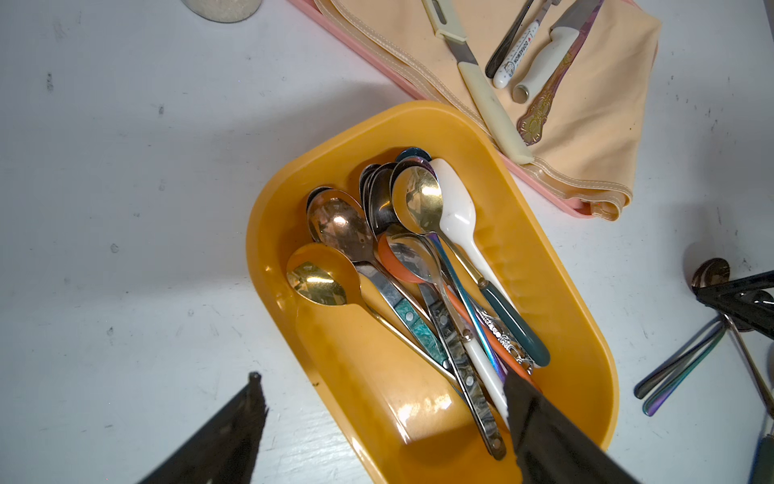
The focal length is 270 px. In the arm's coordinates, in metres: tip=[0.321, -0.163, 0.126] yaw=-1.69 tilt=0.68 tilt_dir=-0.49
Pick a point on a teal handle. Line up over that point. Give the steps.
Teal handle: at (506, 311)
Going straight down, the gripper lands at: (342, 333)
Gap right in the image: about 0.125 m
Gap up in the image: about 0.012 m
Image right, in the arm's axes = (cos(yaw), sin(yaw)) = (cos(-1.69), sin(-1.69)) = (-0.119, -0.993)
Image up, in the arm's axes = (-sin(yaw), cos(yaw)) = (0.993, -0.119)
Move = gap right * image right + gap up * image up = 0.125 * (-0.119, -0.993) + 0.012 * (0.993, -0.119) = (-0.003, -0.126) m
Target = tip + move = (0.321, -0.163) + (-0.003, -0.126) = (0.318, -0.289) m
Distance to move = sqrt((-0.003)^2 + (-0.126)^2) = 0.126 m
Lined up before the move (within 0.02 m)? 0.126 >= 0.02, so no
